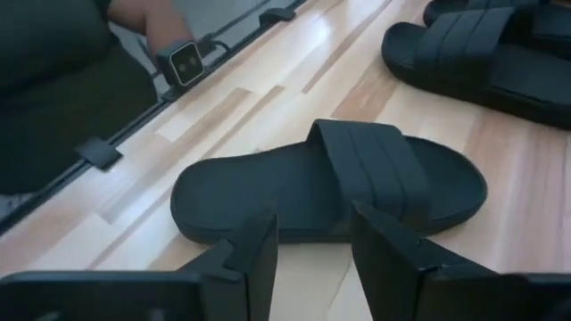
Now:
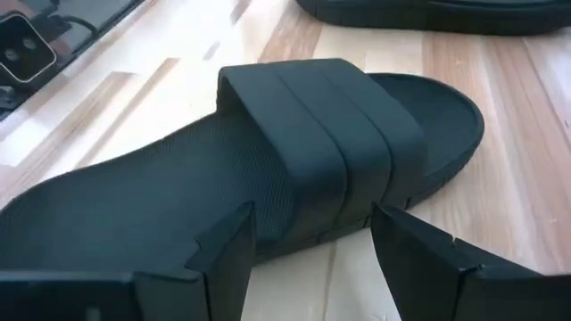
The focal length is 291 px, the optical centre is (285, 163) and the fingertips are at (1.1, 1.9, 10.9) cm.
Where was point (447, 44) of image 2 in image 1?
[496, 123]
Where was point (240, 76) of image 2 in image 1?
[326, 126]
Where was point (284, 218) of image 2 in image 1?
[331, 218]
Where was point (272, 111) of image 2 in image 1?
[340, 156]
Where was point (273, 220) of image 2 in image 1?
[326, 218]
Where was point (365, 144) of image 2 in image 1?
[389, 187]
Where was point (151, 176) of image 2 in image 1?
[258, 173]
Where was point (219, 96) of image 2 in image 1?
[310, 134]
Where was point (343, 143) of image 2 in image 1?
[375, 183]
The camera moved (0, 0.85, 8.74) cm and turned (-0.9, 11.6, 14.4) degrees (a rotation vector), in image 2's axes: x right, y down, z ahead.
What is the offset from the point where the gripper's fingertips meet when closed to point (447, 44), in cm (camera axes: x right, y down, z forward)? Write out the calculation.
Match in image 1: (496, 123)
Lens distortion: small
With the camera's turn undone = (496, 123) rotated by (0.9, -11.6, -14.4) degrees = (403, 84)
Disparity in x = 403 − 447 = -44 px
Pixels from centre = 403 − 285 = 118 px
Depth = (focal length × move right − pixels from centre × move ahead) ÷ disparity = (291 × 0 − 118 × 8.74) ÷ (-44) = (0 − 1031.32) ÷ (-44) = -1031.32 ÷ (-44) = 23.4 cm
Right of the camera ≈ 13.2 cm
Down from the camera ≈ -9.7 cm
From the fingertips = (right, down, depth) − fingertips = (13.2, -9.7, 23.4) − (1.1, 1.9, 10.9) = (12.1, -11.6, 12.5) cm
Between the fingers? no
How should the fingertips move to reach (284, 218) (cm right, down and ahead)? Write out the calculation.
Match in image 1: (331, 218)
Lens distortion: small
With the camera's turn undone = (331, 218) rotated by (0.9, -11.6, -14.4) degrees = (284, 207)
Disparity in y = 207 − 218 = -11 px
Pixels from centre = 207 − 163 = 44 px
Depth = (focal length × move down − pixels from centre × move ahead) ÷ disparity = (291 × 0.85 − 44 × 8.74) ÷ (-11) = (247.35 − 384.56) ÷ (-11) = -137.21 ÷ (-11) = 12.5 cm
Right of the camera = (x − centre x) × depth ÷ focal length = (284 − 285) × 12.5 ÷ 291 = 0.0 cm
Down from the camera = (y − centre y) × depth ÷ focal length = (218 − 163) × 12.5 ÷ 291 = 2.4 cm
From the fingertips = (right, down, depth) − fingertips = (0.0, 2.4, 12.5) − (1.1, 1.9, 10.9) = (-1.1, 0.5, 1.6) cm
Between the fingers? maybe
